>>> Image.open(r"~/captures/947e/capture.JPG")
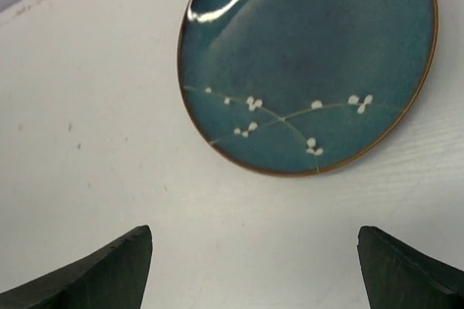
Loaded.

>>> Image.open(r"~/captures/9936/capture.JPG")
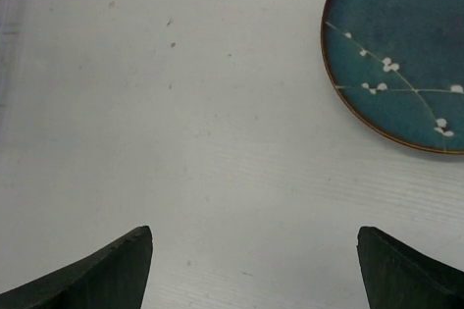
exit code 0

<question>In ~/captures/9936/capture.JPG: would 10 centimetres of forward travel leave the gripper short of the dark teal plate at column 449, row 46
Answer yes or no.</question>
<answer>yes</answer>
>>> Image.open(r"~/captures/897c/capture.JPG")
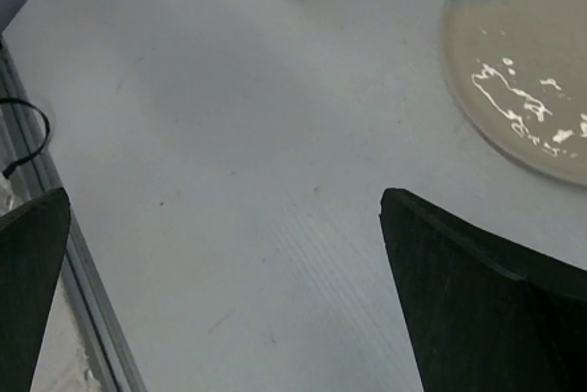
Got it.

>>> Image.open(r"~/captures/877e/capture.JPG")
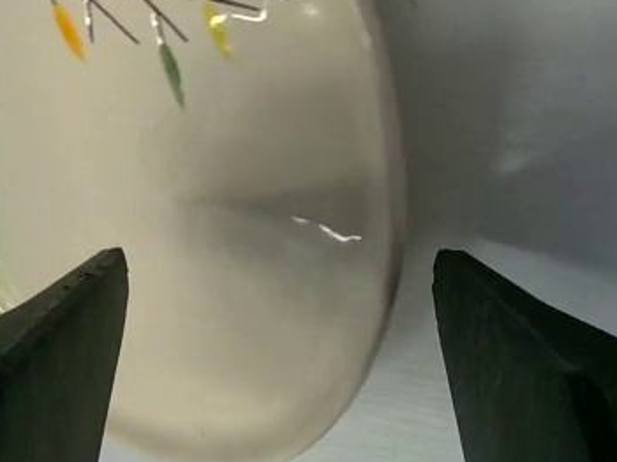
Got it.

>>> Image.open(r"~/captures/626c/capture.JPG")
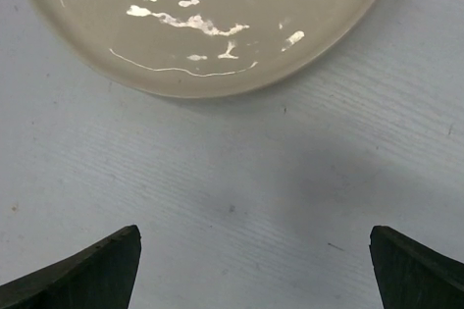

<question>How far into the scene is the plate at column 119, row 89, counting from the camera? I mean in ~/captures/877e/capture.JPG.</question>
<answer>~19.3 centimetres</answer>
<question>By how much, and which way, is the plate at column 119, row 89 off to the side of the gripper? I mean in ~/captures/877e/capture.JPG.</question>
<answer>left: 4.4 centimetres</answer>
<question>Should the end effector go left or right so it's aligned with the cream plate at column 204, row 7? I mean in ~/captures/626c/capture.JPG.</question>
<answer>left</answer>
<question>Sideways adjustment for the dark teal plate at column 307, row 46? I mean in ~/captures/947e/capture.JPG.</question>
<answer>right: 4.5 centimetres</answer>
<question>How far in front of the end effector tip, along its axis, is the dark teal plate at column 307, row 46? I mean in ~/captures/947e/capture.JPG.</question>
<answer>~20.9 centimetres</answer>
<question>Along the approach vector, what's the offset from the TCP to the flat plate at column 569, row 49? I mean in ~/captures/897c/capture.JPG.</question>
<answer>~15.5 centimetres</answer>
